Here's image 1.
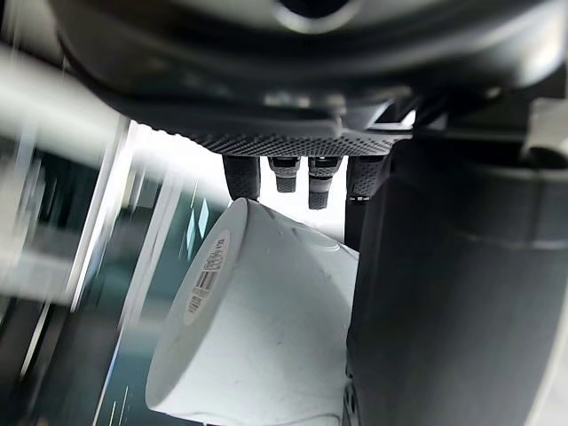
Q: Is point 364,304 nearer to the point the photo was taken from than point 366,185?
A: yes
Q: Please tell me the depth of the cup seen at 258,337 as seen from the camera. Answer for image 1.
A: 7.4 cm
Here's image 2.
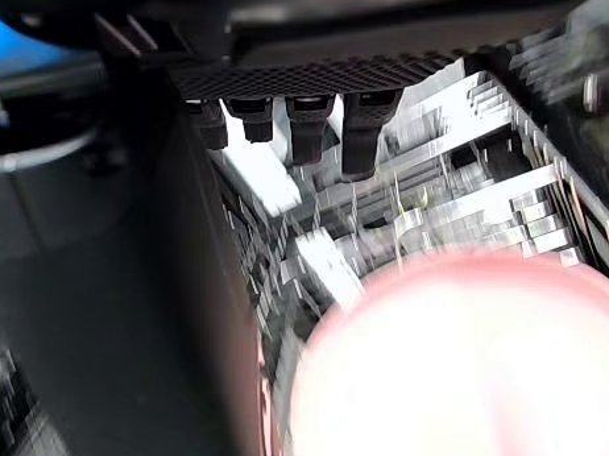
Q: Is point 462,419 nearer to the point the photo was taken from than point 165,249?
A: no
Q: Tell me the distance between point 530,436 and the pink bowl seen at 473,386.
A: 3.4 cm
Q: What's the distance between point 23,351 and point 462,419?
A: 24.1 cm
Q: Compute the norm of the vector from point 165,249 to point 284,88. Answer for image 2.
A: 4.2 cm
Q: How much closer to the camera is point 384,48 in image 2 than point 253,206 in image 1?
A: 4.2 cm
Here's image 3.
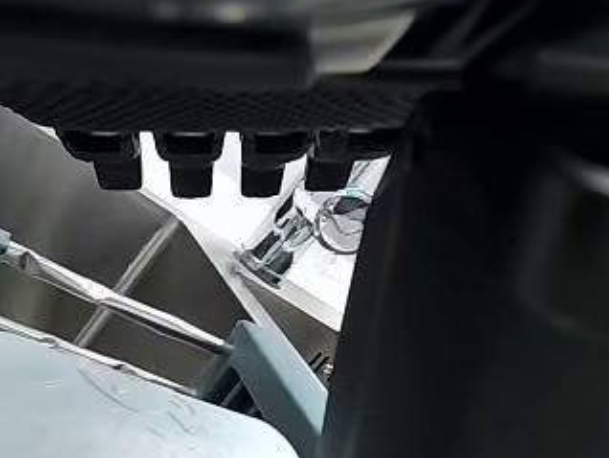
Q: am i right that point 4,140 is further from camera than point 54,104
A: yes
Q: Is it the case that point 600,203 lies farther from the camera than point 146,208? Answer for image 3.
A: no
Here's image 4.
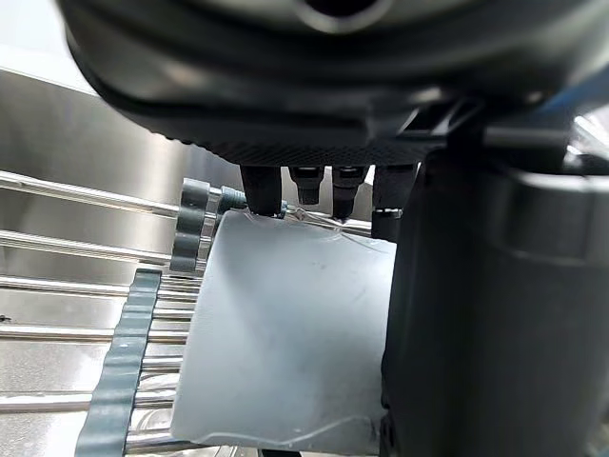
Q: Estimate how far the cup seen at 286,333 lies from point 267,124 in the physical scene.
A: 5.7 cm
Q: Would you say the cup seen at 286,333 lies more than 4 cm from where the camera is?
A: yes
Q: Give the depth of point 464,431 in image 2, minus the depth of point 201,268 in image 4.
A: 8.2 cm
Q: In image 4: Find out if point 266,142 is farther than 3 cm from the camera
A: yes
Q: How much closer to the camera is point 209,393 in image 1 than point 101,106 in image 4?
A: 19.6 cm
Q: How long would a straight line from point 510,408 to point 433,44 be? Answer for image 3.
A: 3.3 cm
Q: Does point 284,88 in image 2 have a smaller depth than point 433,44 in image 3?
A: no
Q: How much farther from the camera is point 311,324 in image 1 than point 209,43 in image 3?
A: 2.4 cm
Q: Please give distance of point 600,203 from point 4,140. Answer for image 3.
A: 37.0 cm
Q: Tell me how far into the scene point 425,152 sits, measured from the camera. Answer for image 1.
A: 5.1 cm
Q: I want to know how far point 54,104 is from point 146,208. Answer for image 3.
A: 36.7 cm
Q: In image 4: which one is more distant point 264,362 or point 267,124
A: point 264,362
